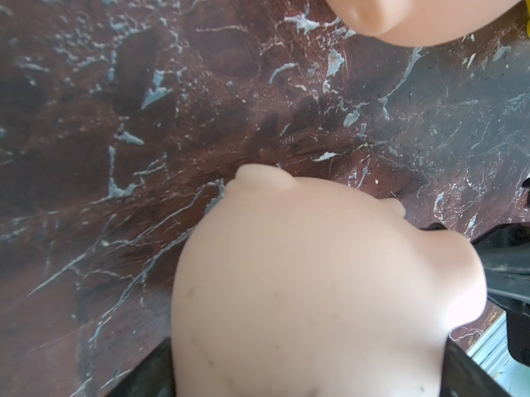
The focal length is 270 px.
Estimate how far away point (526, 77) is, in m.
0.25
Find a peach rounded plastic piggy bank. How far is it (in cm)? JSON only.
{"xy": [322, 299], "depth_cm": 7.1}
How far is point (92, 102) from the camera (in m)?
0.11
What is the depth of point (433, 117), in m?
0.20
